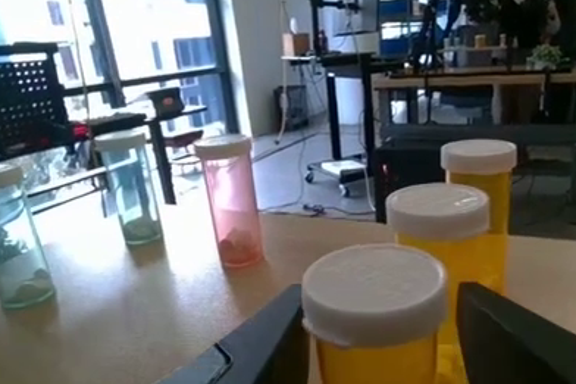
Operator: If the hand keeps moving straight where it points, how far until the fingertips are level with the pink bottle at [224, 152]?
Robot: 11.6 cm
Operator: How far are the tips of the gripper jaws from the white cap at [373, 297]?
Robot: 3.1 cm
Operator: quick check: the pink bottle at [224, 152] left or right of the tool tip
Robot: Left
